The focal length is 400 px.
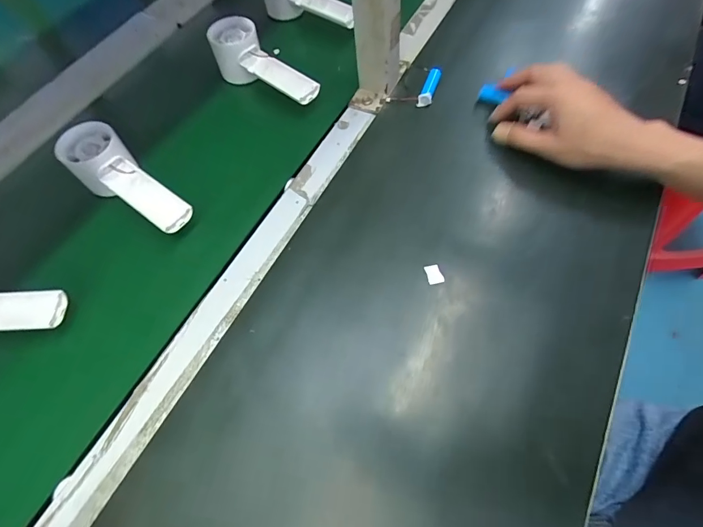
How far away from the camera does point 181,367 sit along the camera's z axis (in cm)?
33.5

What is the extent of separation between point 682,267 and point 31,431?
1.387 m

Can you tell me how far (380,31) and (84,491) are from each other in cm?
48.5

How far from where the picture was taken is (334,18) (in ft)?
1.746

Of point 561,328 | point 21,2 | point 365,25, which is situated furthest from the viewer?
point 21,2

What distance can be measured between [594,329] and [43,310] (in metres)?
0.635

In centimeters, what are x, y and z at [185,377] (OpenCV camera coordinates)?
(-14.0, 9.6, 33.2)

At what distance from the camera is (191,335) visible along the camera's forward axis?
13.65 inches

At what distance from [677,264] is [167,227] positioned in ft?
4.042

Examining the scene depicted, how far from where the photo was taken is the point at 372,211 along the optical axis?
1.582 ft

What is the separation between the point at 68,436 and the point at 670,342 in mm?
1273

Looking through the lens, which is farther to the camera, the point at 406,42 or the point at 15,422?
the point at 406,42

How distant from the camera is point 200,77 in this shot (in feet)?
2.166

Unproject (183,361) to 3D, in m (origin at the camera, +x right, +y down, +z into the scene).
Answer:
(-0.143, 0.084, 0.338)

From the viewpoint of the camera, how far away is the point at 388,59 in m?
0.434

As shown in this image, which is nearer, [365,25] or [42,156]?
[365,25]

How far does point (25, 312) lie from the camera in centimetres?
34.2

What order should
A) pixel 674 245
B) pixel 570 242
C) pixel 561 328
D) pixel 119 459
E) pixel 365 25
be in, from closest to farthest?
pixel 119 459
pixel 365 25
pixel 570 242
pixel 561 328
pixel 674 245

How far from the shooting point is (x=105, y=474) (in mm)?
300

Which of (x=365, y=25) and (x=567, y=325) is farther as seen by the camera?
(x=567, y=325)

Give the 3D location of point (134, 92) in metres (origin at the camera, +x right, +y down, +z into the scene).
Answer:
(-0.370, -0.292, 0.678)

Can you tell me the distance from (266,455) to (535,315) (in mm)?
413

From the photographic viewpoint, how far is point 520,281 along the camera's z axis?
1.789 feet
